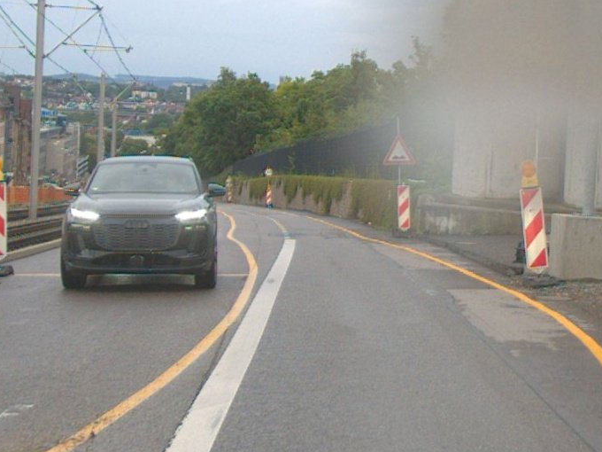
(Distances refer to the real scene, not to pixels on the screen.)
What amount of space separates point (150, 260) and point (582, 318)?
5916 mm

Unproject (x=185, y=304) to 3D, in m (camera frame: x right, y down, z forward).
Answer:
(-1.29, 0.84, 16.23)

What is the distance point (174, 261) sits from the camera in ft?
60.1

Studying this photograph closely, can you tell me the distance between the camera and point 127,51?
50.6 meters

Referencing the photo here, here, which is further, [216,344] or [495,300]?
[495,300]

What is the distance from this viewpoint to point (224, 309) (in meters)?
15.5

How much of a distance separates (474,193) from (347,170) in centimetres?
3130

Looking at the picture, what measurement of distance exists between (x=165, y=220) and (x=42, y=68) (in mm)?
33611

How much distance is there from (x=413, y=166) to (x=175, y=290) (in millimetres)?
26987

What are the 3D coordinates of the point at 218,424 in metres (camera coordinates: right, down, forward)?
(-0.49, 1.13, 8.69)

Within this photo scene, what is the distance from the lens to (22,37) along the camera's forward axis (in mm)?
50487

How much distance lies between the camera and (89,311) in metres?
15.4

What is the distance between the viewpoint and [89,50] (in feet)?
166

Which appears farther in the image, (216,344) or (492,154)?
(492,154)

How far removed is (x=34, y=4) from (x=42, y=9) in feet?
1.12

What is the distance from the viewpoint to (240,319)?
14.7m

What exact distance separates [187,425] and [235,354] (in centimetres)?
334

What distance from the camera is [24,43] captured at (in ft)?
165

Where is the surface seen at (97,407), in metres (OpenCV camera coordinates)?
(-1.29, 1.10, 9.27)

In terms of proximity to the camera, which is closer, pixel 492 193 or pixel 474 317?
pixel 474 317

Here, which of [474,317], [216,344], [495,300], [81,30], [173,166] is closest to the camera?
[216,344]

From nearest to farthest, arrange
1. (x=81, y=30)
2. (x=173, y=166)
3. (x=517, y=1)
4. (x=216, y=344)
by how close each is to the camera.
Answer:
(x=216, y=344)
(x=173, y=166)
(x=517, y=1)
(x=81, y=30)

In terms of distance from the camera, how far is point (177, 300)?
16.6 metres
